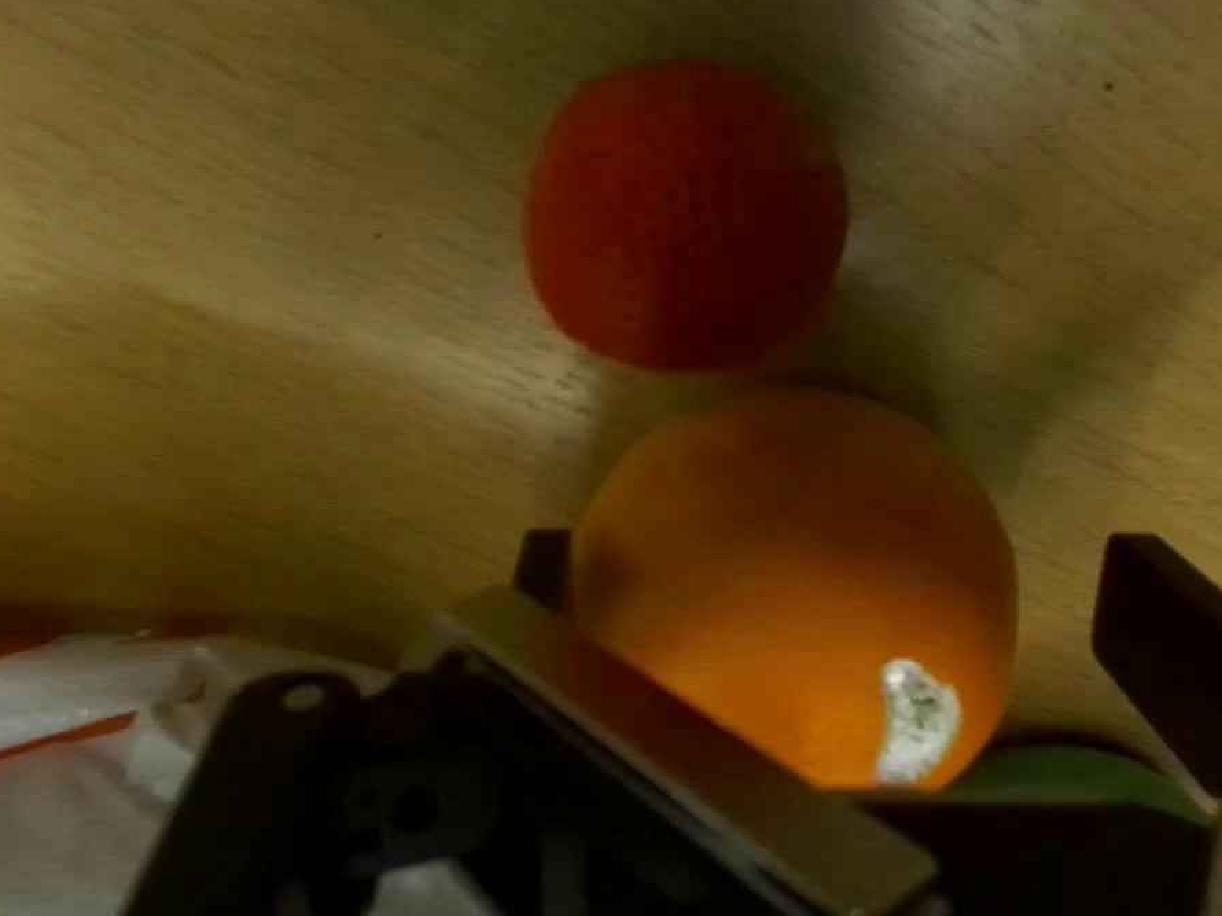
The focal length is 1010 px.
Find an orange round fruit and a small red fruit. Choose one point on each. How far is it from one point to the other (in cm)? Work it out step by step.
Orange round fruit: pixel (798, 573), depth ≈ 14.2 cm
Small red fruit: pixel (685, 214), depth ≈ 12.4 cm
Difference across the image ≈ 5.0 cm
Depth difference = 14.2 − 12.4 = 1.8 cm
Straight-line distance = √(difference across the image² + depth difference²) = √(5.0² + 1.8²) = 5.3 cm
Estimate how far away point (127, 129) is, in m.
0.162
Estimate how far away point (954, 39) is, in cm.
14.9
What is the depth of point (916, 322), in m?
0.176
